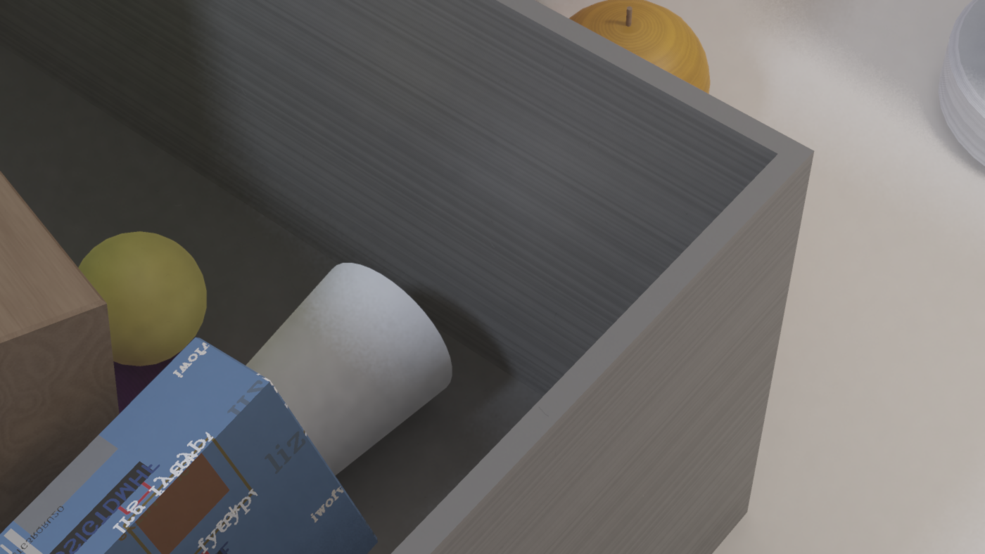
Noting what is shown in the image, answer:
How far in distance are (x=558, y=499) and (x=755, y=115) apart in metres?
0.392

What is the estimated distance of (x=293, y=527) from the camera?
58.0 cm

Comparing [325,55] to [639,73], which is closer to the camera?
[639,73]

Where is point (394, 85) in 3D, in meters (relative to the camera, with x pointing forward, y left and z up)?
(0.722, 0.038, 0.075)

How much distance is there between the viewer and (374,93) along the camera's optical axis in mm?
735

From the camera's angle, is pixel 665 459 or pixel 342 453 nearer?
pixel 665 459

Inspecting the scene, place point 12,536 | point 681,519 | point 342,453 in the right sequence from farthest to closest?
point 342,453 → point 681,519 → point 12,536

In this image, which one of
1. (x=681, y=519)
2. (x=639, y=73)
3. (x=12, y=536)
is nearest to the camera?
(x=12, y=536)

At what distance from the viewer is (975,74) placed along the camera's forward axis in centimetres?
87.9

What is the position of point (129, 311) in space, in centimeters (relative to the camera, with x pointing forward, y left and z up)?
(75.1, 14.8, -1.4)

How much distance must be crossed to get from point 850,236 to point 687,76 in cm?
10.9

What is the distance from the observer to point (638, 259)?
0.687m

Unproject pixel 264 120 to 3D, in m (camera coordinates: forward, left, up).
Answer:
(0.810, 0.100, 0.069)

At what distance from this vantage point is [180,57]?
32.44 inches

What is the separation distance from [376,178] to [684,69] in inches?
6.36

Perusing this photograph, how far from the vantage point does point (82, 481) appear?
0.548 meters

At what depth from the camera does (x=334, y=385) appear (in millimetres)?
732

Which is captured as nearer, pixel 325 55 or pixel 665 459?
pixel 665 459

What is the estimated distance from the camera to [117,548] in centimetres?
52.9

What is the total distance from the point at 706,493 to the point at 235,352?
0.765 ft

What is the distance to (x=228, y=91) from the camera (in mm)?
815

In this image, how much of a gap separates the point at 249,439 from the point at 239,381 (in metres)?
0.018

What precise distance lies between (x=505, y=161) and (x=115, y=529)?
23.8 centimetres
